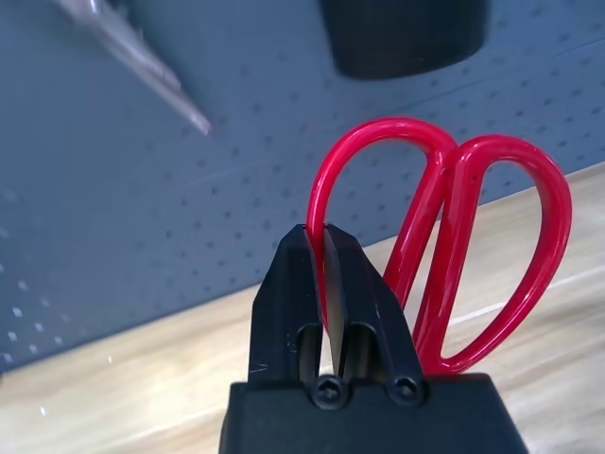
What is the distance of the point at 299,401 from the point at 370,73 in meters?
0.23

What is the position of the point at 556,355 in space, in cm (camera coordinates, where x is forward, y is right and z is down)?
(25.4, 17.6, 8.7)

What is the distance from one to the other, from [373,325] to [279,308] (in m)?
0.02

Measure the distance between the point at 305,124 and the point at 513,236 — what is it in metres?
0.21

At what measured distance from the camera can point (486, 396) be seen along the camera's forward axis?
0.06 meters

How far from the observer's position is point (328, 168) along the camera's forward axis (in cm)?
11.9

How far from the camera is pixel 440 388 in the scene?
6.5cm

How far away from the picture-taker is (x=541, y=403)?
0.778 feet

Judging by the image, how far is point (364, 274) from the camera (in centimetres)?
9.8

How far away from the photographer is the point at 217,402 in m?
0.30

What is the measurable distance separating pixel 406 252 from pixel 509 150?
0.136 ft

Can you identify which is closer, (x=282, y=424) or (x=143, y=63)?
(x=282, y=424)

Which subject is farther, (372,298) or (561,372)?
(561,372)

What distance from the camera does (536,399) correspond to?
0.24 meters

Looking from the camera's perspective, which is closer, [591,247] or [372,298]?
[372,298]

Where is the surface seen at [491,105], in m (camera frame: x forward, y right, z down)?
(0.274, 0.140, -0.092)

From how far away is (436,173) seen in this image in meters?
0.11

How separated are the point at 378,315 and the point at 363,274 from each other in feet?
0.05

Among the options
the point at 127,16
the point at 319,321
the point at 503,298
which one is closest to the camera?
the point at 319,321

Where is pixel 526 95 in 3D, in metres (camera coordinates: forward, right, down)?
(0.275, 0.168, -0.101)

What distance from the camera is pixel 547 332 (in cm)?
26.6

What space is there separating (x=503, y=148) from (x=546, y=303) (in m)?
0.23

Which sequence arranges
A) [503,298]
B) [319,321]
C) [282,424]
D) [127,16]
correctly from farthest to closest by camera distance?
[503,298], [127,16], [319,321], [282,424]
